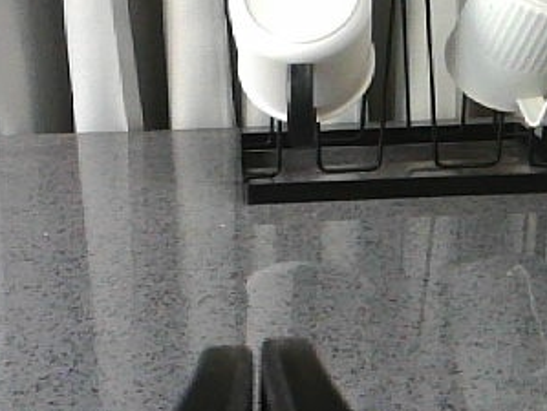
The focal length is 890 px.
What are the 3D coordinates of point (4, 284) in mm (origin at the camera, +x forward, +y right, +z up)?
(494, -147, -43)

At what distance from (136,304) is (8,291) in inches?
2.91

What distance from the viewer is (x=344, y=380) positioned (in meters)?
0.393

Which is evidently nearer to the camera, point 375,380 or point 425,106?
point 375,380

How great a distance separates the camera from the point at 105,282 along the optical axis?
0.492 meters

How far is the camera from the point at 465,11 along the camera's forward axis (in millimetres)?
572

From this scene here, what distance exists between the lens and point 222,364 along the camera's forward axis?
10.5 cm

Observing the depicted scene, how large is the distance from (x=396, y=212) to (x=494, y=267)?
0.094 metres

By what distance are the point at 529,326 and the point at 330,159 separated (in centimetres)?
27.0

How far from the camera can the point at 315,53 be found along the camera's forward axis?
523mm

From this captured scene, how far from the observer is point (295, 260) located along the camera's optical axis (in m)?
0.510

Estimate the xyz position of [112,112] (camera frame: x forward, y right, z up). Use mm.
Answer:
(760, -137, 79)

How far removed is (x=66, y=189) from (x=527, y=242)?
318 millimetres

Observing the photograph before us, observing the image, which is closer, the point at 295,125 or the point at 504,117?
the point at 295,125

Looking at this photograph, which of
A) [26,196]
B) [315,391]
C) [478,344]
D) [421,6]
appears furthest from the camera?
[421,6]

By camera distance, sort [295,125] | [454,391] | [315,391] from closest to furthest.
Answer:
1. [315,391]
2. [454,391]
3. [295,125]

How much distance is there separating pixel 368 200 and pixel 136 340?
8.64 inches

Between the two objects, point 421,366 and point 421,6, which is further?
point 421,6

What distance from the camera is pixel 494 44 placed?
21.68 inches

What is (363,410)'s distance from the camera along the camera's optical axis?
14.65 inches

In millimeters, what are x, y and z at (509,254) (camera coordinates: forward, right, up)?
(508, 133, -28)

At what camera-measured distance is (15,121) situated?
2.524ft
